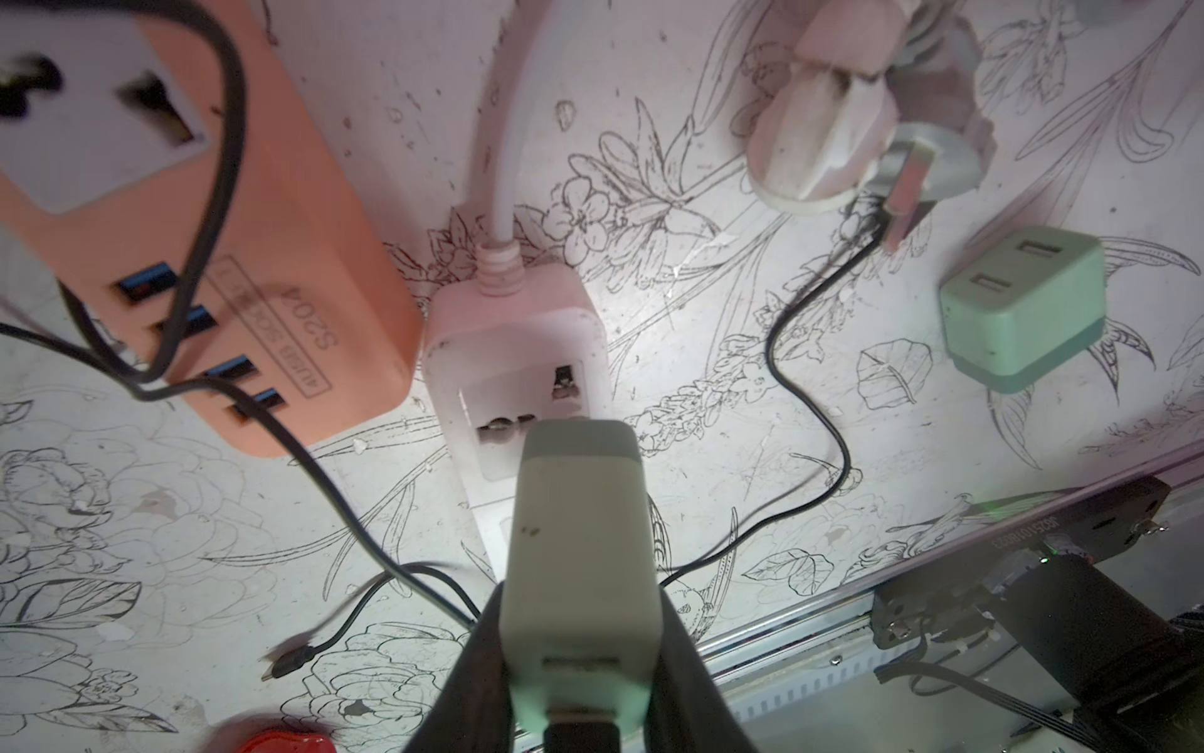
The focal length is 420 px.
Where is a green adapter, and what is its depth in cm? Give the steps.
Location: (1022, 304)
Edge pixels: (991, 248), (1065, 361)
Size in the image = √((1065 − 991)² + (361 − 248)²) = 135 px
Physical size ≈ 5.0 cm
Distance = focal length × physical size / size in the image = 420 × 5.0 / 135 = 15.6 cm
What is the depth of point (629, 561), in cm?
7.0
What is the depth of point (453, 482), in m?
0.17
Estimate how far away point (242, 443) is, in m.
0.11
